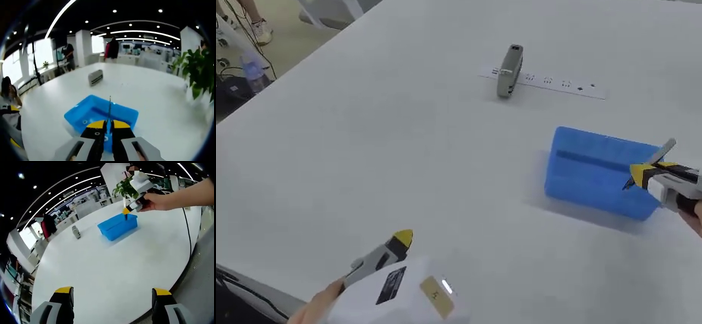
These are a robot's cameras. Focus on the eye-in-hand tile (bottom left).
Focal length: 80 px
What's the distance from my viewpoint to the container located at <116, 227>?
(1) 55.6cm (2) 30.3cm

2

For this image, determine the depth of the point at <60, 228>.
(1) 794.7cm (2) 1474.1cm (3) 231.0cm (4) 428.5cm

3

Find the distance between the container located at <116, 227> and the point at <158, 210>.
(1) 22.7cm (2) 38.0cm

2

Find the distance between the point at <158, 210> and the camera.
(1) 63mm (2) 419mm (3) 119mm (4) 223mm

2

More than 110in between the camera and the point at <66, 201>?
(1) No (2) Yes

2

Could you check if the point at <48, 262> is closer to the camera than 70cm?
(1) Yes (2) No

1

